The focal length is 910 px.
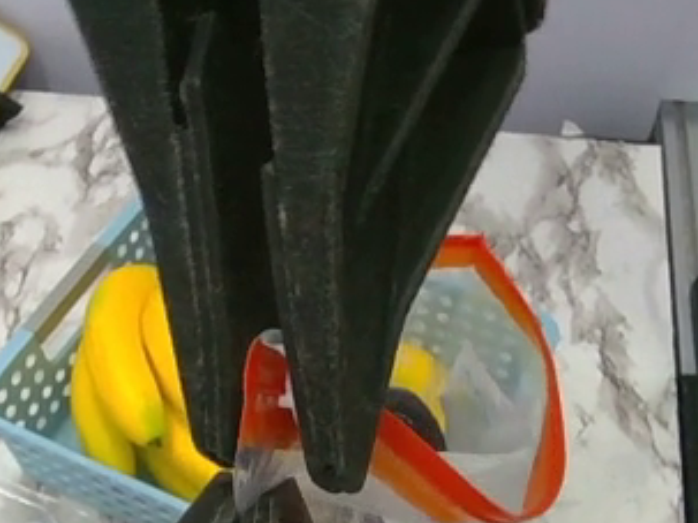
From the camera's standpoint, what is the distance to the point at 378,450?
16.2 cm

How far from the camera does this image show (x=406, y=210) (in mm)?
144

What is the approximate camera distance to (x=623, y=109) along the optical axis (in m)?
0.828

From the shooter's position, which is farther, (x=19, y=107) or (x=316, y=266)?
(x=19, y=107)

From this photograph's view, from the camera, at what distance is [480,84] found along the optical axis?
15.1 cm

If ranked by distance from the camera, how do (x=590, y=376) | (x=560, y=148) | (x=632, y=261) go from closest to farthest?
(x=590, y=376), (x=632, y=261), (x=560, y=148)

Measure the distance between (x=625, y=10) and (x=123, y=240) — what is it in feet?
1.452

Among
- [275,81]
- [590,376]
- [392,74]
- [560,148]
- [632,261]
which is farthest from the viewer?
[560,148]

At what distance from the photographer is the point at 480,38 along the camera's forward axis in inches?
5.95

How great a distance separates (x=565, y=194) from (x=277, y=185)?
0.665 meters

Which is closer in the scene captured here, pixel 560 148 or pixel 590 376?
pixel 590 376

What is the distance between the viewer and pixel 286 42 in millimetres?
108

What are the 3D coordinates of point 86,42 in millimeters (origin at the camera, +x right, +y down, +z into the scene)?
(-33, -27, 117)

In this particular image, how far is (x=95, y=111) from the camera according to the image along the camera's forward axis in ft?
2.726

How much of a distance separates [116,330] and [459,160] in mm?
403

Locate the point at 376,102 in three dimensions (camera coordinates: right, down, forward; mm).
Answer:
(4, -22, 129)

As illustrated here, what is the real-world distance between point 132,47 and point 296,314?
0.039 metres

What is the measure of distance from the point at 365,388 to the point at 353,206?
0.087 feet

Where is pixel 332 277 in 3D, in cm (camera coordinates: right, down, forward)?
(-0.2, 0.2, 11.5)

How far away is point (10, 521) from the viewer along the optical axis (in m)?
0.538

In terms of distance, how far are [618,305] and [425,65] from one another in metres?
0.572

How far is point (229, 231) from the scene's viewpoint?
12.1 centimetres

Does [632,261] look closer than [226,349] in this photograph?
No
